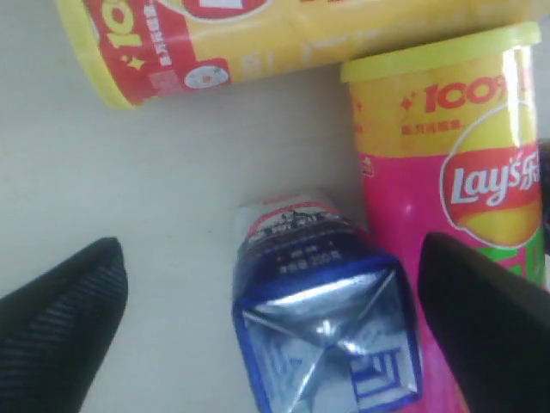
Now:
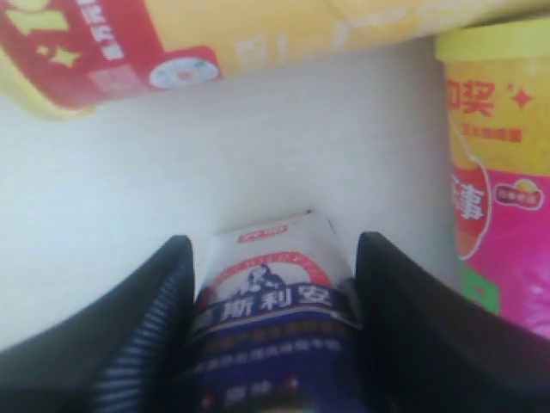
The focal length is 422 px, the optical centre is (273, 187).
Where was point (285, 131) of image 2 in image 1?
[274, 136]
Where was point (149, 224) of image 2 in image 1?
[168, 208]
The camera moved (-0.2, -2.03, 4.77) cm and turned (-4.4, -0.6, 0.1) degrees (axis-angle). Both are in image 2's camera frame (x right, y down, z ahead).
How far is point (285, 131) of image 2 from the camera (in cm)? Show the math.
Same point in image 1: (274, 136)
Lens distortion: small
Corrected for the turn = (274, 136) rotated by (4.4, 0.6, -0.1) degrees = (278, 103)
Shift in y = 103 - 131 = -28 px
Pixels from centre = 103 - 187 = -84 px
Depth = (focal length * move down - pixels from centre * move ahead) / shift = (422 * (-2.03) - (-84) * 4.77) / (-28) = (-856.66 - (-400.68)) / (-28) = -455.98 / (-28) = 16.3 cm
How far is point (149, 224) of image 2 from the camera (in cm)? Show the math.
Same point in image 1: (168, 208)
Lens distortion: small
Corrected for the turn = (168, 208) rotated by (4.4, 0.6, -0.1) degrees = (173, 176)
Shift in y = 176 - 224 = -48 px
Pixels from centre = 176 - 187 = -11 px
Depth = (focal length * move down - pixels from centre * move ahead) / shift = (422 * (-2.03) - (-11) * 4.77) / (-48) = (-856.66 - (-52.47)) / (-48) = -804.19 / (-48) = 16.8 cm
